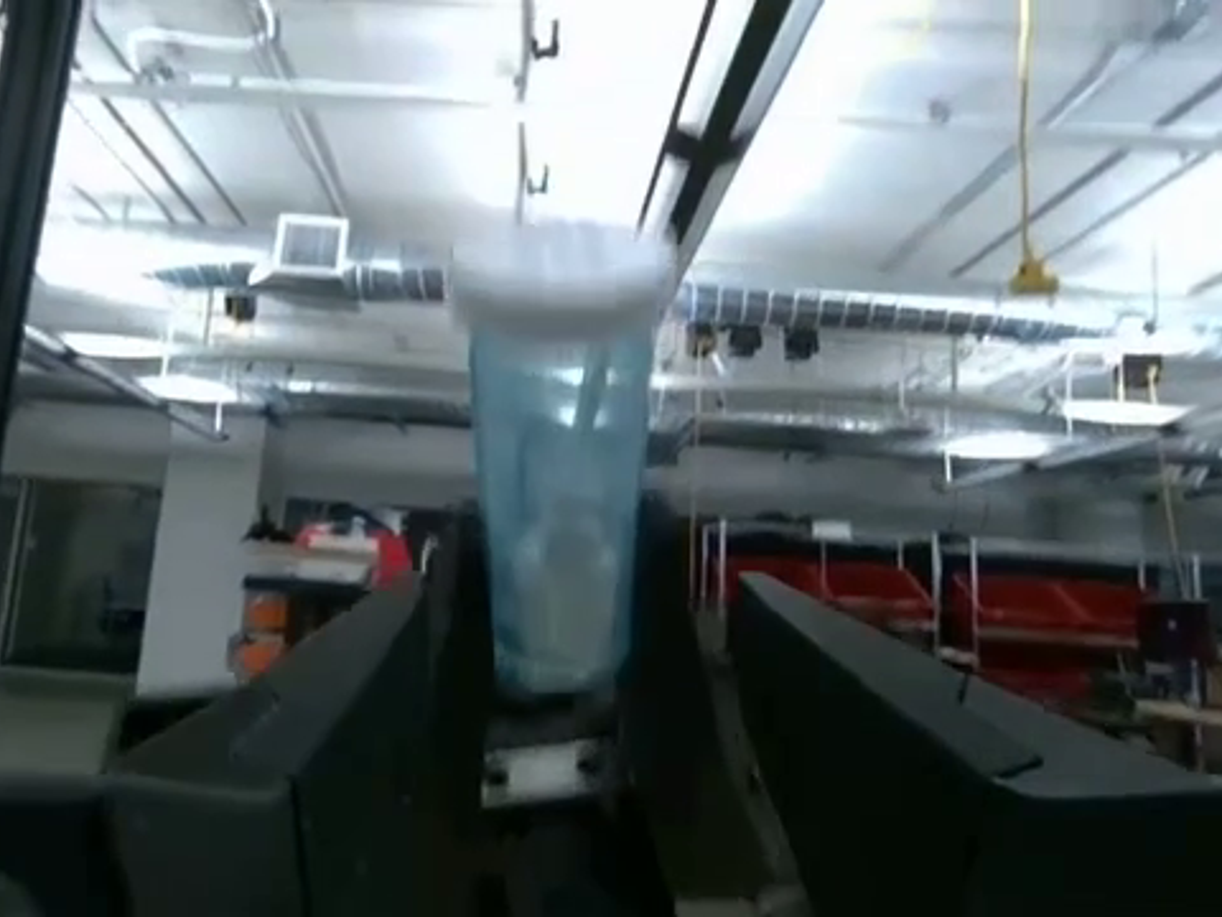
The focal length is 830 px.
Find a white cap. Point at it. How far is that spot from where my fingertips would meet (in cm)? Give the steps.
Where the fingertips would meet: at (577, 603), depth ≈ 10.9 cm
White cap: at (558, 281), depth ≈ 8.3 cm
Forward = object depth - fingertip depth = 8.3 - 10.9 = -2.6 cm
Right of the fingertips ≈ -0.4 cm
Down from the fingertips ≈ -3.7 cm
Distance = sqrt(forward^2 + right^2 + down^2) = sqrt((-2.6)^2 + (-0.4)^2 + (-3.7)^2) = 4.5 cm
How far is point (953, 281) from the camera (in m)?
3.878
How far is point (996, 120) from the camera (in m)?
2.918
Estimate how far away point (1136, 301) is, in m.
3.786
